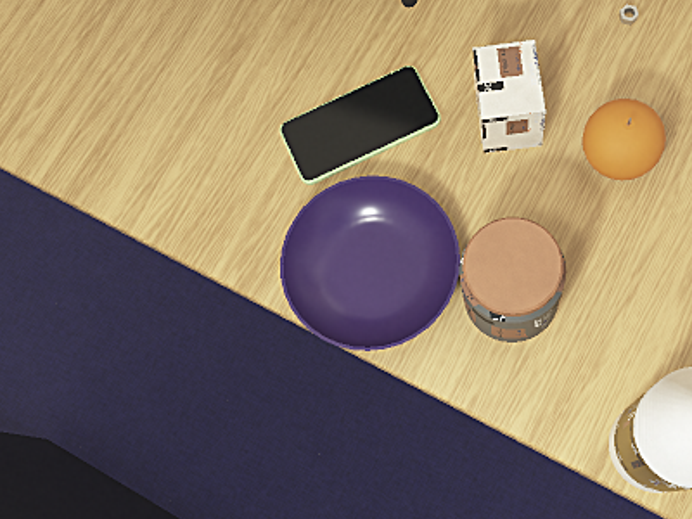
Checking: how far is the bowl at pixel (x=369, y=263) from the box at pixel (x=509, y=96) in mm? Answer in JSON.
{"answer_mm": 195}
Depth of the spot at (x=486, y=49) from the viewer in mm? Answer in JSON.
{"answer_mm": 774}
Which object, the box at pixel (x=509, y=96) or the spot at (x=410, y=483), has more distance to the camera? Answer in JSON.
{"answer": "spot at (x=410, y=483)"}
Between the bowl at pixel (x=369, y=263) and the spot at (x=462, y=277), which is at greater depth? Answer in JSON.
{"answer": "bowl at pixel (x=369, y=263)"}
